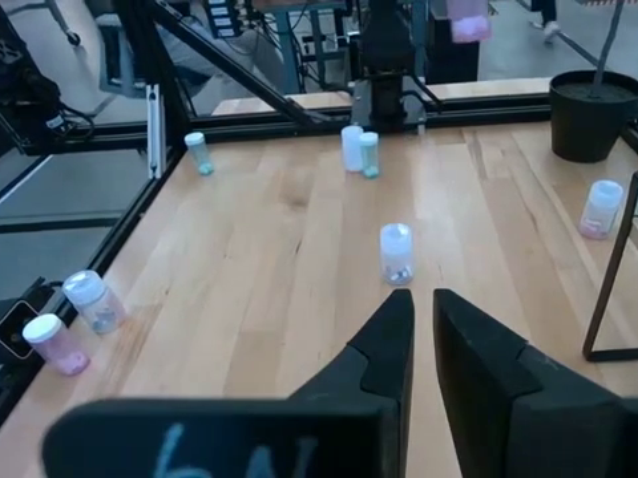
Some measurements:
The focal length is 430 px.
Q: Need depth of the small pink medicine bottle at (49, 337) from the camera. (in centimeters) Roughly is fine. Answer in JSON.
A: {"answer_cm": 37}
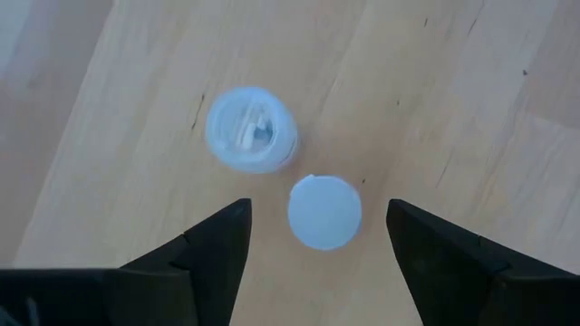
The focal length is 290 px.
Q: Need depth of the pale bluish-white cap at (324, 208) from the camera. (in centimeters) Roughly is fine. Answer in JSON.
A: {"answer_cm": 11}
